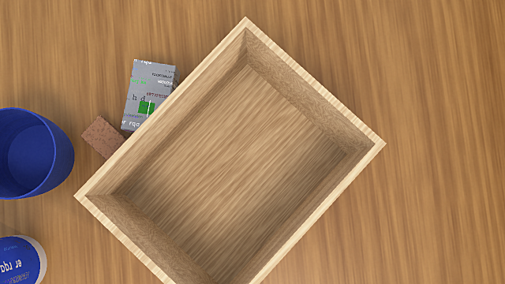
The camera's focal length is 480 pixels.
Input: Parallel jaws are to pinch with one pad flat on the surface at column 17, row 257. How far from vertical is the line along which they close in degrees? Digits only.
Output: 90
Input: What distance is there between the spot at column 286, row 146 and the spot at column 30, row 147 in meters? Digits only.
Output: 0.251
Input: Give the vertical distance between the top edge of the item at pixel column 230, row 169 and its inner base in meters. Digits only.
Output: 0.111
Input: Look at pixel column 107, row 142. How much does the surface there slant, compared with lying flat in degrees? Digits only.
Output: 0
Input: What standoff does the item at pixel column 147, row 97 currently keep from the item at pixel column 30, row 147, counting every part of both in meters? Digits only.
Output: 0.050
